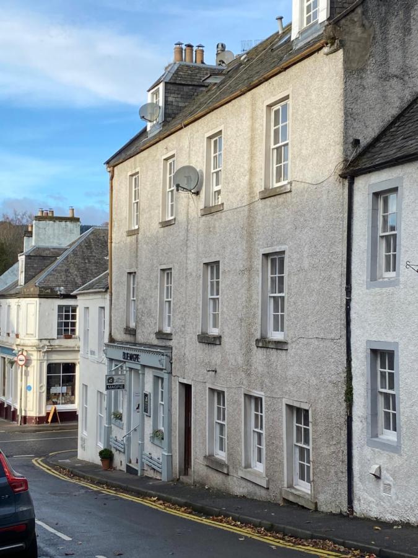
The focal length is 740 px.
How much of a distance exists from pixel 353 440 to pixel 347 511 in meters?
1.22

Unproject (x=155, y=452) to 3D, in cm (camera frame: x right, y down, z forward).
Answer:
(-155, 506, 2144)

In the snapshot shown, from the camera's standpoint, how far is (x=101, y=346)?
2708 centimetres

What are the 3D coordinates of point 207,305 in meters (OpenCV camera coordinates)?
(-0.05, 0.68, 18.48)

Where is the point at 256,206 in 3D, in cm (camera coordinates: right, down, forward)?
(101, -155, 1580)

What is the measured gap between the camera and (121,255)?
81.5 ft

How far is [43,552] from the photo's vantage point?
10.5 meters

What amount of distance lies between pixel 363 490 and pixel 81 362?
762 inches

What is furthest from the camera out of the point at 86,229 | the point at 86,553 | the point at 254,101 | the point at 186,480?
the point at 86,229

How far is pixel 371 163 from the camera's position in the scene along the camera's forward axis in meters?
12.0

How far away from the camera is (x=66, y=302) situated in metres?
41.7

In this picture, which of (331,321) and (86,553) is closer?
(86,553)

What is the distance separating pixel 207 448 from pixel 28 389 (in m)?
25.4

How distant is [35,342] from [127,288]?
18.5 metres

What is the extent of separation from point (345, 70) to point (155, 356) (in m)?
10.7

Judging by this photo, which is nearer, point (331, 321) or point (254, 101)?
point (331, 321)

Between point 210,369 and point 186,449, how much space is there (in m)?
3.20

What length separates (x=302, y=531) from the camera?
1132 cm

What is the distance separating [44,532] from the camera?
12117 mm

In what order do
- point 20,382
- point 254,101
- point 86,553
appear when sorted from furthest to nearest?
point 20,382, point 254,101, point 86,553

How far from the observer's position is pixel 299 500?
45.0 ft

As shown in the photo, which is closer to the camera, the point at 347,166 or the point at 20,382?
the point at 347,166

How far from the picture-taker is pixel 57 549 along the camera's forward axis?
35.4 feet
